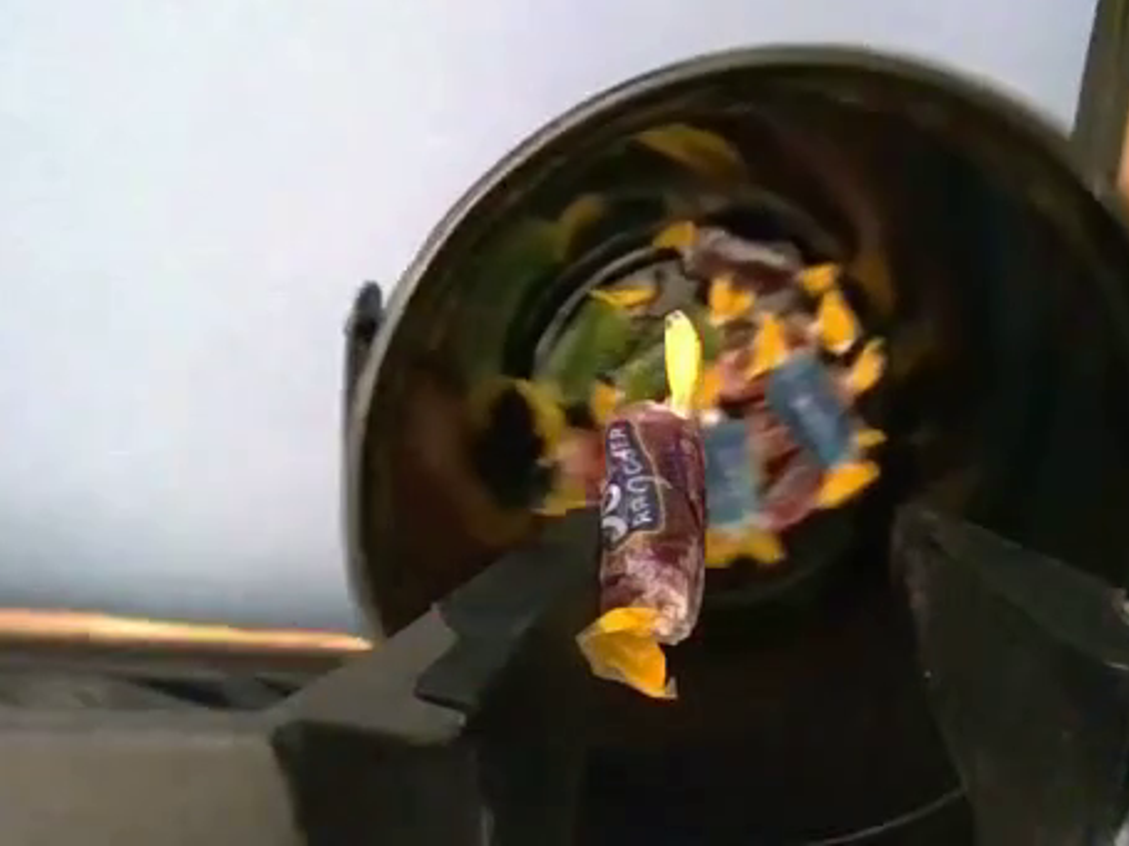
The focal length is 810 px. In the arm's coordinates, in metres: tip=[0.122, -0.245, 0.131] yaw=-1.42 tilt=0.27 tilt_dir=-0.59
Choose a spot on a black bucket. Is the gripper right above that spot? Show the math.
Black bucket: pixel (1063, 400)
Going straight down, the gripper lands at: (632, 412)
Offset right in the picture ≈ 0.087 m
Offset up in the picture ≈ 0.010 m
Picture right, in the arm's axes = (cos(yaw), sin(yaw)) = (cos(-1.42), sin(-1.42)) = (0.150, -0.989)
Picture up, in the arm's axes = (-sin(yaw), cos(yaw)) = (0.989, 0.150)
Move = offset right × picture right + offset up × picture up = 0.087 × (0.150, -0.989) + 0.010 × (0.989, 0.150) = (0.023, -0.085) m
Target = tip + move = (0.122, -0.245) + (0.023, -0.085) = (0.145, -0.330) m
Distance to move = √(0.023² + (-0.085)²) = 0.088 m
Lined up (within 0.02 m)? 0.088 ≥ 0.02, so no
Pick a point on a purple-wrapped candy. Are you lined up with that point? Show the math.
Purple-wrapped candy: pixel (646, 529)
Going straight down, the gripper lands at: (632, 412)
Offset right in the picture ≈ -0.014 m
Offset up in the picture ≈ 0.005 m, after correcting for the viewing angle (in raw pixels, the point is below the landing spot)
Picture right, in the arm's axes = (cos(yaw), sin(yaw)) = (cos(-1.42), sin(-1.42)) = (0.150, -0.989)
Picture up, in the arm's axes = (-sin(yaw), cos(yaw)) = (0.989, 0.150)
Move = offset right × picture right + offset up × picture up = -0.014 × (0.150, -0.989) + 0.005 × (0.989, 0.150) = (0.003, 0.015) m
Target = tip + move = (0.122, -0.245) + (0.003, 0.015) = (0.125, -0.230) m
Distance to move = √(0.003² + 0.015²) = 0.015 m
Lined up (within 0.02 m)? 0.015 < 0.02, so yes
